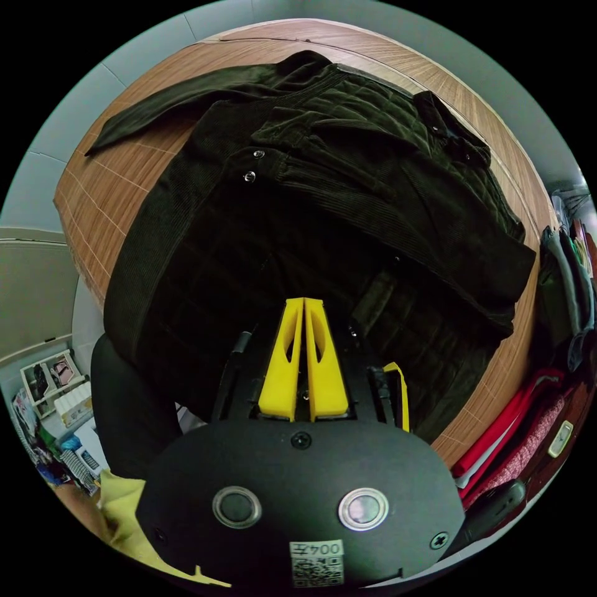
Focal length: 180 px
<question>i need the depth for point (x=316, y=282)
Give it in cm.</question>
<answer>about 18 centimeters</answer>
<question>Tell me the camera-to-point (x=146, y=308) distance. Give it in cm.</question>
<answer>about 17 centimeters</answer>
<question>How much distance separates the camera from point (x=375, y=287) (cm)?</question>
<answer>about 18 centimeters</answer>
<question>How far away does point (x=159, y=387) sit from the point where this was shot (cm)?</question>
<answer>about 19 centimeters</answer>
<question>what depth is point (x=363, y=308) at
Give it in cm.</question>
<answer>about 18 centimeters</answer>
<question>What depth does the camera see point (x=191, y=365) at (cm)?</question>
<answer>about 19 centimeters</answer>
